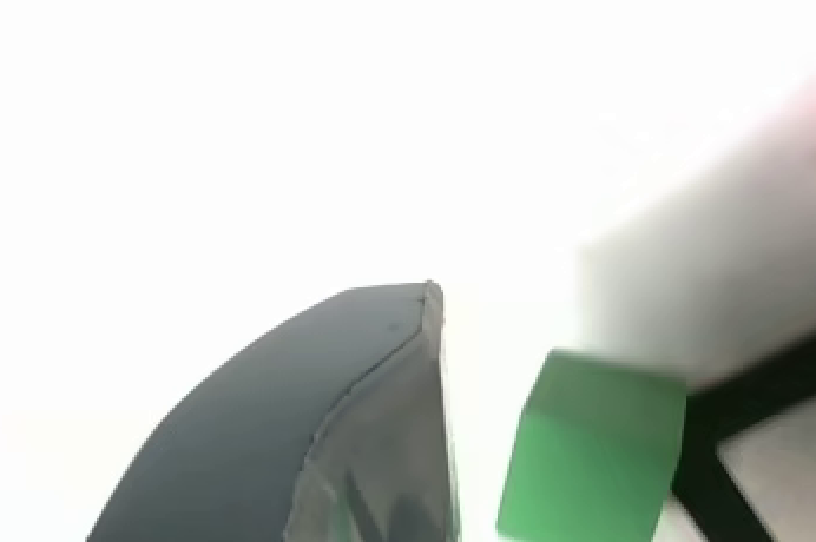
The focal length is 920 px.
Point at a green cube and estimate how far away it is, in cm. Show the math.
Position in the image: (588, 460)
Opposite edges: (515, 444), (671, 482)
Size in the image = √((671 − 515)² + (482 − 444)²) = 161 px
Real size ≈ 3.9 cm
Distance = focal length × real size ÷ size in the image = 920 × 3.9 ÷ 161 = 22.3 cm
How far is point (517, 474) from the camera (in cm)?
23.7
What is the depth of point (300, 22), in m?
0.245
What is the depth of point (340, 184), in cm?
26.2
